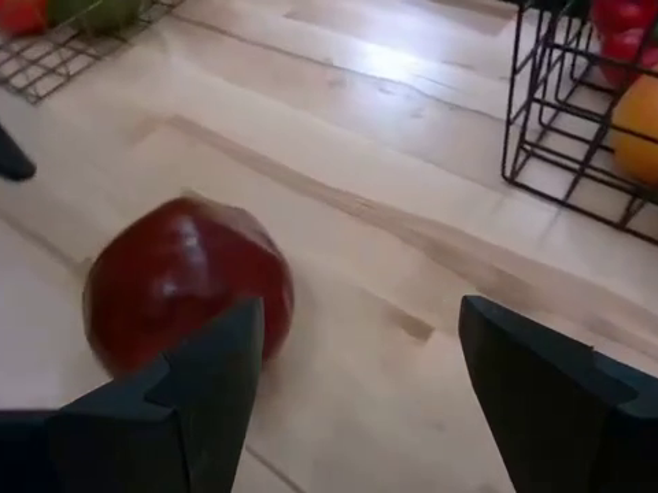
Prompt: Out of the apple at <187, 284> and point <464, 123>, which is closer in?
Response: The apple at <187, 284>.

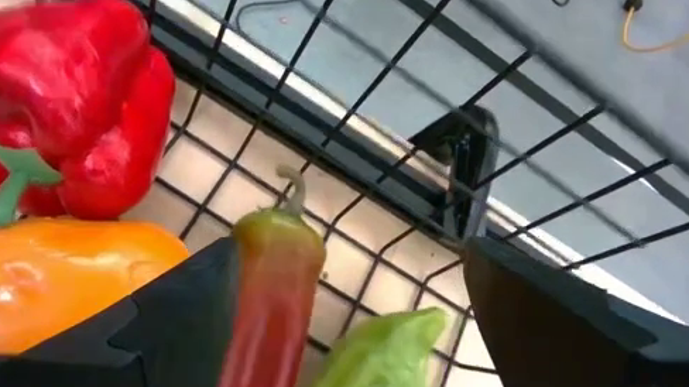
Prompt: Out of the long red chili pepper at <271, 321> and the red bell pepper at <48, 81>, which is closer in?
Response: The red bell pepper.

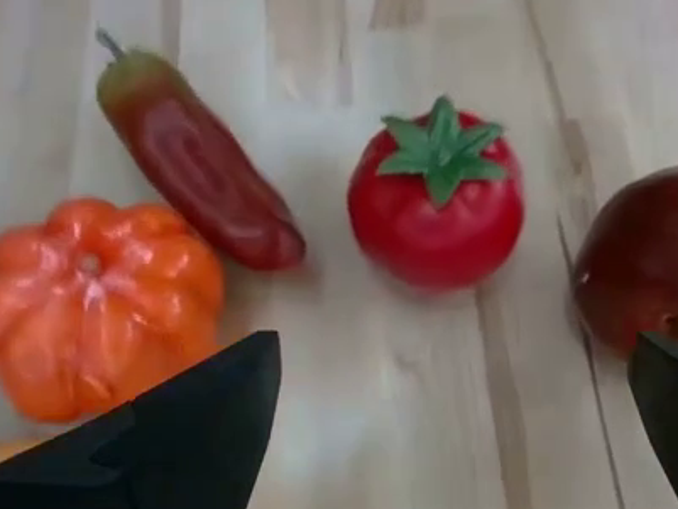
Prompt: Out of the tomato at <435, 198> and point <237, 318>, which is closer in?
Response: The tomato at <435, 198>.

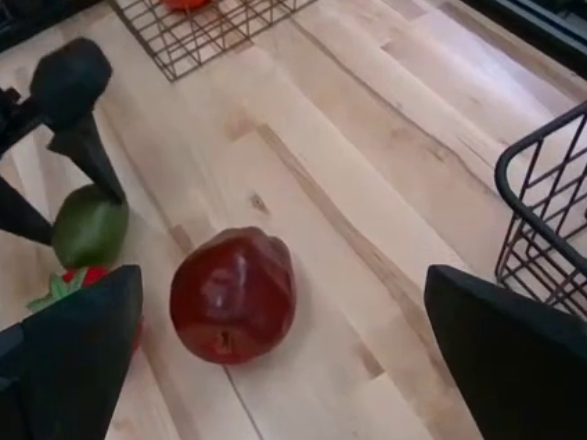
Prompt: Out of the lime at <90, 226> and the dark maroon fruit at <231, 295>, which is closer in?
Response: The dark maroon fruit.

